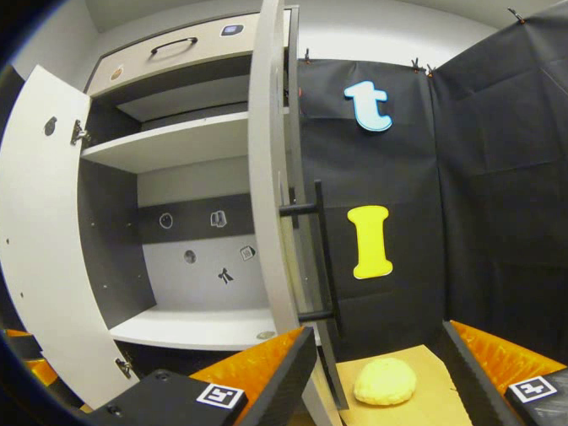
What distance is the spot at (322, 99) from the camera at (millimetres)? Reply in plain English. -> Seen from the camera, the spot at (322, 99) lies at a depth of 1062 mm.
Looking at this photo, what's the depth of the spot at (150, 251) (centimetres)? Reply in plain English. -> The spot at (150, 251) sits 67.2 cm from the camera.
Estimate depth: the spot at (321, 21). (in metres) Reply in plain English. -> From the viewpoint of this photo, the spot at (321, 21) is 1.223 m away.
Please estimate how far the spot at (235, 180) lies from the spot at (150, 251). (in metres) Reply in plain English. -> Straight-line distance, the spot at (235, 180) to the spot at (150, 251): 0.329 m.
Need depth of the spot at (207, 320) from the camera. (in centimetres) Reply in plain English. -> Looking through the camera, the spot at (207, 320) is about 55.8 cm away.
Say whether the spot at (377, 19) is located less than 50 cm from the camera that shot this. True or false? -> false
